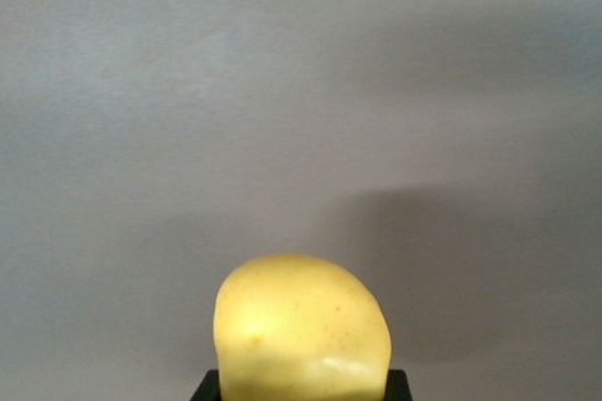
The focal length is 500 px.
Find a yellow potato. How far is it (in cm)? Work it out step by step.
Position in the image: (300, 327)
Edge pixels: (222, 392), (383, 392)
Size in pixels = 383 − 222 = 161 px
Physical size ≈ 4.4 cm
Distance from the camera = focal length × physical size ÷ size in pixels = 500 × 4.4 ÷ 161 = 13.7 cm
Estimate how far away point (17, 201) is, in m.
0.242
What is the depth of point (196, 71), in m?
0.216
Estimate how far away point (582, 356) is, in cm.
24.7
